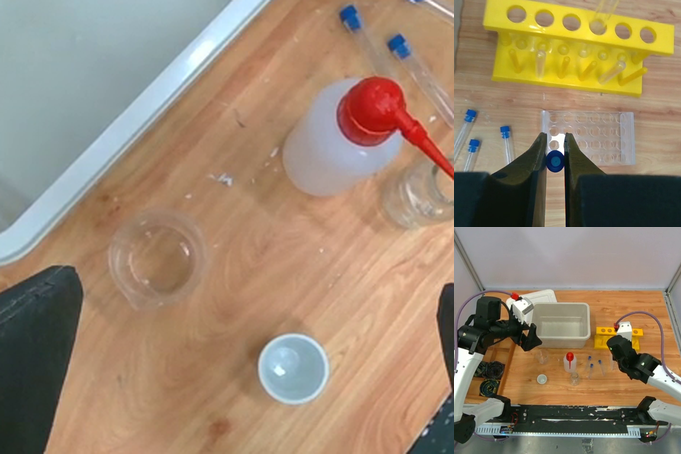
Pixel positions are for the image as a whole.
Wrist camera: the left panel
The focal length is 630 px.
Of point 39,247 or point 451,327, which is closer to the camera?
point 451,327

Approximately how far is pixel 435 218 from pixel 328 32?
0.538 feet

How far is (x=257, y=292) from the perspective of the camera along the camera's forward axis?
0.45 metres

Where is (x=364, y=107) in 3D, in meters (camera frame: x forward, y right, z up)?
(0.315, 0.071, 0.061)

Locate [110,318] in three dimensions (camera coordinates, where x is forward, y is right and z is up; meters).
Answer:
(0.436, -0.079, -0.062)

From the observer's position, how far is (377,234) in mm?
457

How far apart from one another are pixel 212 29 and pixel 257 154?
0.16 m

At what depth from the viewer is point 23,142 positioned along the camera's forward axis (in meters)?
0.44

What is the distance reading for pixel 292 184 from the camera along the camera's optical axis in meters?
0.46

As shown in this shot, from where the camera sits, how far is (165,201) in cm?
44.7

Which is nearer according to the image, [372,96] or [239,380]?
[372,96]

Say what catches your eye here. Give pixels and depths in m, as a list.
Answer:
- cup (293,367): 0.417 m

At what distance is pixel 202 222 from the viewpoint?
0.45 metres

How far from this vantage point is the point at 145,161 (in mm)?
448

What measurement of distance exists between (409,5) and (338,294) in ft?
0.76

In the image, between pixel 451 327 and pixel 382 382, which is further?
pixel 382 382

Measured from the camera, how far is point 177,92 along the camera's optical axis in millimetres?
308

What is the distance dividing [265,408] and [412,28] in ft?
1.00
